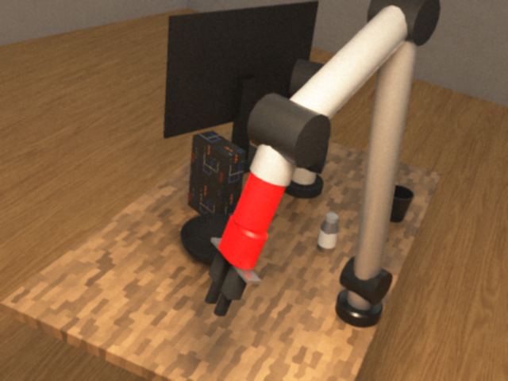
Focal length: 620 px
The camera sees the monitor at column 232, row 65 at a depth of 1.76 metres.
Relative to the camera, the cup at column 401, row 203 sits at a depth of 1.70 metres.
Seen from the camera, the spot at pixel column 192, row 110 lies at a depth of 1.74 metres.
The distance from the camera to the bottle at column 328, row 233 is 1.54 metres.
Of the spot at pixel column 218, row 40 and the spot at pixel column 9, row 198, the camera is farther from the spot at pixel column 9, row 198.
